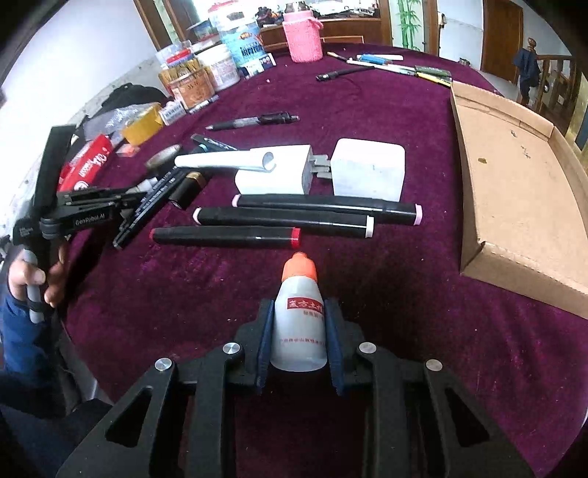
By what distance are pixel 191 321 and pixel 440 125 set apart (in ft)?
1.088

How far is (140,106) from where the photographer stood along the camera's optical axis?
83.7 cm

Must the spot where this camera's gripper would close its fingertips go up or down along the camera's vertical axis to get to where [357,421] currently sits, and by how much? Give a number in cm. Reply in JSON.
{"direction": "down", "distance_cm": 5.9}

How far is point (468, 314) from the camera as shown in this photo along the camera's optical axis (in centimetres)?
10.9

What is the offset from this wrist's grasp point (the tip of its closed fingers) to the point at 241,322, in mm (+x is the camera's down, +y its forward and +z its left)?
(12, 10, 36)

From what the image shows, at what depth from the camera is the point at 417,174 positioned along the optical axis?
173 mm

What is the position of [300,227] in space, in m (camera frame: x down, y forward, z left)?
(-0.015, 0.154, -0.003)

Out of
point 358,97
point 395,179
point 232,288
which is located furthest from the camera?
point 358,97

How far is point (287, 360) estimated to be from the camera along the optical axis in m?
0.094

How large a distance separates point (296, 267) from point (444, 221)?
118 mm

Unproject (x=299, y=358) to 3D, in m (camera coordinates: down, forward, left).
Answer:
(0.049, 0.093, -0.002)

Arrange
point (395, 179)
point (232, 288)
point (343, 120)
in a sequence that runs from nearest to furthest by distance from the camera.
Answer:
point (395, 179) < point (232, 288) < point (343, 120)

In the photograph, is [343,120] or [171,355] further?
[343,120]

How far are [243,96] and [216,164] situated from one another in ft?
0.850

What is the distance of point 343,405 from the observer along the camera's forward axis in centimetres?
10.2

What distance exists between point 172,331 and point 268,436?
100 millimetres

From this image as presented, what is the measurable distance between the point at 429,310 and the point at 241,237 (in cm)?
13.5

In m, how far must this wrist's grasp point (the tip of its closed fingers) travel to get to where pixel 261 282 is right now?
0.035

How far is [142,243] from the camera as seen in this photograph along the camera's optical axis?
0.643ft

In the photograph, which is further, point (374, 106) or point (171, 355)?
point (374, 106)

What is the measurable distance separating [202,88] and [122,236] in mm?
342

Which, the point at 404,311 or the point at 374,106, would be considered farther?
the point at 374,106

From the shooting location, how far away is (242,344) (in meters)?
0.086

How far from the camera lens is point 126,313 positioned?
0.518 ft

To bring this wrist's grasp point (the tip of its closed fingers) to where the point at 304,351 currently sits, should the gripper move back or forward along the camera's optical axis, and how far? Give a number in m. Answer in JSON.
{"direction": "back", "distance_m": 0.035}

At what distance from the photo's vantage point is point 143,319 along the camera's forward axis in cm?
15.2

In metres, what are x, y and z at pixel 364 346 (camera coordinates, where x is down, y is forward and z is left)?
(0.039, 0.080, -0.027)
